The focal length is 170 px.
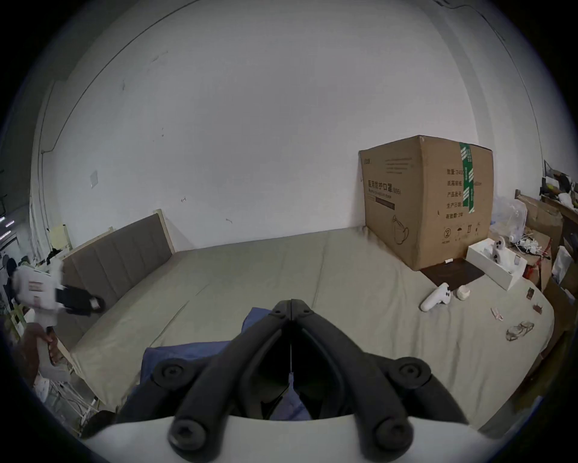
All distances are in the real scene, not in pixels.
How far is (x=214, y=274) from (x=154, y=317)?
0.362 m

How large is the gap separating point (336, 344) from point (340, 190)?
3.521ft

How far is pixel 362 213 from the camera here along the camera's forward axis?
108.2 centimetres

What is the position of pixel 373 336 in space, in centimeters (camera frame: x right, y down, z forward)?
(21.1, 26.0, 34.0)

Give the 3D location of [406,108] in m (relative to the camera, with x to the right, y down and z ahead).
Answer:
(0.817, -0.856, 0.788)

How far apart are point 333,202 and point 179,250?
4.191 feet

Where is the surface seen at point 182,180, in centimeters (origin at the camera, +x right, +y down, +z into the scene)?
(-77.2, -37.2, 105.8)

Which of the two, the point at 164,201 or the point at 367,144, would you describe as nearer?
the point at 367,144

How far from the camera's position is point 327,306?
19.01 inches

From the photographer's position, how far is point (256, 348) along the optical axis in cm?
6.2

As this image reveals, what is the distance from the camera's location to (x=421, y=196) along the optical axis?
0.466m

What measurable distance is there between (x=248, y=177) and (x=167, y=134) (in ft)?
2.515

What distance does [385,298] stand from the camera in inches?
17.80

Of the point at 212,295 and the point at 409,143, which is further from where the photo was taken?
the point at 212,295

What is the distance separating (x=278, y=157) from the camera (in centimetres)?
99.3

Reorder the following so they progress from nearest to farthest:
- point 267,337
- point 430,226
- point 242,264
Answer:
point 267,337 → point 430,226 → point 242,264

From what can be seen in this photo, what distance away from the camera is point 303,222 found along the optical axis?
1.122 metres

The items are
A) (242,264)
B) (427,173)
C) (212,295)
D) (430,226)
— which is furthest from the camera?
(242,264)

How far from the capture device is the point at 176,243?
1.230 m

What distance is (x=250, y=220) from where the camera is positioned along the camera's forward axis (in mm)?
1135

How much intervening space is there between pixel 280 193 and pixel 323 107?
24.39 inches

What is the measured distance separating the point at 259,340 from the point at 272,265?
2.406 ft

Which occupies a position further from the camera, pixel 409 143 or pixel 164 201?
pixel 164 201
